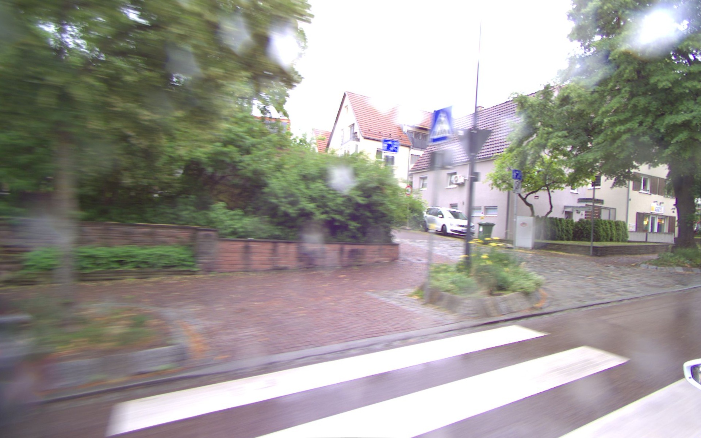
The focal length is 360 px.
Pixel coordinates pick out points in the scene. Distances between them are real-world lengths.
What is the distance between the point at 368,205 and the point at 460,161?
16279mm

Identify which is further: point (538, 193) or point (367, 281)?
point (538, 193)

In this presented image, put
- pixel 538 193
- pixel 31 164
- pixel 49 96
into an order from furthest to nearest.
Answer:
pixel 538 193 > pixel 31 164 > pixel 49 96

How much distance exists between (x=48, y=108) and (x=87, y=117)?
0.43 meters

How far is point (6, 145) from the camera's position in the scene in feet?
23.4

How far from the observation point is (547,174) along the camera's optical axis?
20008mm

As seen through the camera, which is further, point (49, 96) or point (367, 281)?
point (367, 281)

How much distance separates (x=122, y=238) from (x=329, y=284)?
4877 millimetres

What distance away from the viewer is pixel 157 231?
8.56 metres

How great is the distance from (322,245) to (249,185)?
3.41 meters

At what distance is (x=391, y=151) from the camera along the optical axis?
13.0 meters

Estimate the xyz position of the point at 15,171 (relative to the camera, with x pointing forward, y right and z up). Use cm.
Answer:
(739, -695, 100)

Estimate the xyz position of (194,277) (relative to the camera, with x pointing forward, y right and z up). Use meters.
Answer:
(7.97, -3.53, -1.19)

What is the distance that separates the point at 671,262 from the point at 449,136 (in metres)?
11.5

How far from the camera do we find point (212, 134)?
4.89m

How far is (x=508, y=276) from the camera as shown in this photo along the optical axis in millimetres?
6980

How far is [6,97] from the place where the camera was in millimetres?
3709

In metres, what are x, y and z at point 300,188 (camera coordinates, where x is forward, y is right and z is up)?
(9.26, -1.36, 0.82)

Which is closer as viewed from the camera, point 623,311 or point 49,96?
point 49,96

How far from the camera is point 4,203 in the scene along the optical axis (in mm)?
8144

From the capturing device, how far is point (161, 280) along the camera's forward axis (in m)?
7.59

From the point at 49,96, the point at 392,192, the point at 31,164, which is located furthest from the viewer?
the point at 392,192

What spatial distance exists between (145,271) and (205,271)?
120 centimetres
